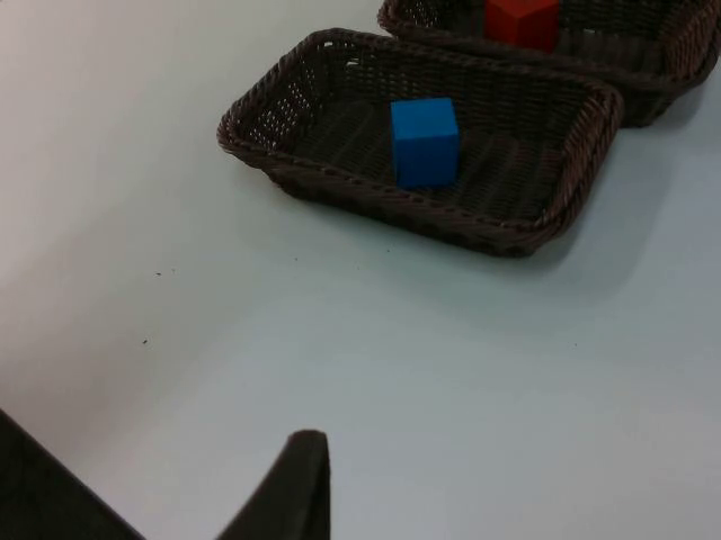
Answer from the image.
**Question:** Is it the case that the red cube at column 521, row 20 is closer to the camera than the blue cube at column 425, row 140? Answer in JSON.
**Answer:** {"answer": false}

**Question:** Let me know the depth of the spot at column 158, row 127. [m] A rough figure will do. Answer in JSON.
**Answer:** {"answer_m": 0.67}

**Question:** The spot at column 128, row 315 vs the spot at column 549, row 458: is the first one farther from the camera? Answer in JSON.
**Answer:** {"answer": true}

**Question:** please estimate depth for the spot at column 706, row 513
[m] A rough figure will do. Answer in JSON.
**Answer:** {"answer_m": 0.38}

